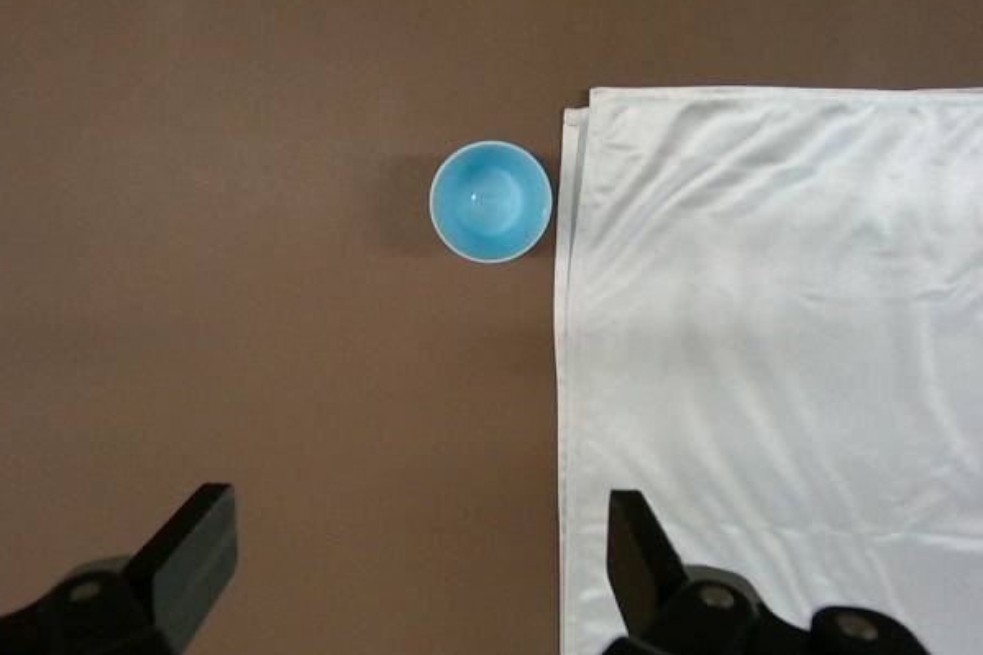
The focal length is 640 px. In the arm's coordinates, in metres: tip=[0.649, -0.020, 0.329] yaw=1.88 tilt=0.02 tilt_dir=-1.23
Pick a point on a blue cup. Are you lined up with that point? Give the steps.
Blue cup: at (493, 196)
Where the gripper would land: (459, 320)
Error right in the image ≈ 0.027 m
Error up in the image ≈ 0.095 m
Image right, in the arm's axes = (cos(yaw), sin(yaw)) = (cos(1.88), sin(1.88)) = (-0.304, 0.953)
Image up, in the arm's axes = (-sin(yaw), cos(yaw)) = (-0.953, -0.304)
Move = error right × image right + error up × image up = 0.027 × (-0.304, 0.953) + 0.095 × (-0.953, -0.304) = (-0.099, -0.003) m
New position = tip + move = (0.649, -0.020) + (-0.099, -0.003) = (0.550, -0.023) m
Distance to move = √((-0.099)² + (-0.003)²) = 0.099 m
Lined up (within 0.02 m)? 0.099 ≥ 0.02, so no
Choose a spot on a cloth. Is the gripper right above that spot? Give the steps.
Cloth: at (770, 247)
Where the gripper would land: (459, 320)
Error right in the image ≈ 0.238 m
Error up in the image ≈ 0.052 m
Image right, in the arm's axes = (cos(yaw), sin(yaw)) = (cos(1.88), sin(1.88)) = (-0.304, 0.953)
Image up, in the arm's axes = (-sin(yaw), cos(yaw)) = (-0.953, -0.304)
Move = error right × image right + error up × image up = 0.238 × (-0.304, 0.953) + 0.052 × (-0.953, -0.304) = (-0.122, 0.211) m
New position = tip + move = (0.649, -0.020) + (-0.122, 0.211) = (0.527, 0.191) m
Distance to move = √((-0.122)² + 0.211²) = 0.244 m
Lined up (within 0.02 m)? 0.244 ≥ 0.02, so no
